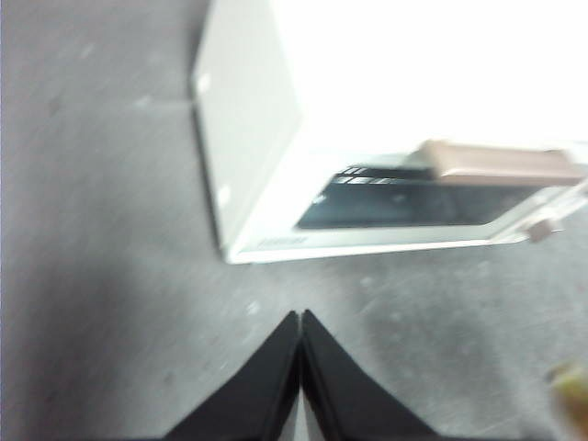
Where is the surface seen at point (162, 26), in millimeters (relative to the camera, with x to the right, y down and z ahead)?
(-168, -236, 507)

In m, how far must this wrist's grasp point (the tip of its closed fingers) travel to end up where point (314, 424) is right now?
0.034

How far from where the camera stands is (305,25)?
23.3 centimetres

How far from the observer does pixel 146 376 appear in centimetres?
30.2

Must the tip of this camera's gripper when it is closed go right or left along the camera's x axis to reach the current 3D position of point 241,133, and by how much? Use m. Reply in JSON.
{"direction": "left", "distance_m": 0.044}

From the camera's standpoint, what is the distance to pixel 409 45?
0.854ft

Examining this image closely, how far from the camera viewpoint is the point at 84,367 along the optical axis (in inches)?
11.44

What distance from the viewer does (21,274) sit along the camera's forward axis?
12.03 inches

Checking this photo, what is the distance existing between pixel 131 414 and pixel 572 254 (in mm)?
584

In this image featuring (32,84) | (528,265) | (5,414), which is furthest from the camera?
(528,265)

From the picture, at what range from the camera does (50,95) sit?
39.6 cm

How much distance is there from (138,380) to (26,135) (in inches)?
9.23

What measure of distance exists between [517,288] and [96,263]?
0.458 m

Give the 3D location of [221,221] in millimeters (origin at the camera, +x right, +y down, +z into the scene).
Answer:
(-66, 1, 348)

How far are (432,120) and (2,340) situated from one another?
30.9 cm

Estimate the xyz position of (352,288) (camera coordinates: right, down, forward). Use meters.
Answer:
(0.051, 0.067, 0.412)

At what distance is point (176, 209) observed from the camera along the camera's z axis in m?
0.383

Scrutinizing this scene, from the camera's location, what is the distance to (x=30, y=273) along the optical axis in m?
0.308

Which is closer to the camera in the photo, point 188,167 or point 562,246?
point 188,167

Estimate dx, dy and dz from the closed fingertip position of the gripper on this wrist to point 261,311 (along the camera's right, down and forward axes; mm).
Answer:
(-35, 50, 240)

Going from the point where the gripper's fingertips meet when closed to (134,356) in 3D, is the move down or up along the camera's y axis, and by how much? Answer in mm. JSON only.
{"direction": "down", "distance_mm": 69}

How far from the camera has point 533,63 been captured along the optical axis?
0.310m

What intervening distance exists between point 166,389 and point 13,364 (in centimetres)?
10.0

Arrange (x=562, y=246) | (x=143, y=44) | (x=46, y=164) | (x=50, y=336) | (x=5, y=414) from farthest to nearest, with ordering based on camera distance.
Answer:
(x=562, y=246) > (x=143, y=44) > (x=46, y=164) > (x=50, y=336) > (x=5, y=414)

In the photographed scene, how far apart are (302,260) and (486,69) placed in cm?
22.5

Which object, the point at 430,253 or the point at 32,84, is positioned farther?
the point at 430,253

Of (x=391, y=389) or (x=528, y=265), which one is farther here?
(x=528, y=265)
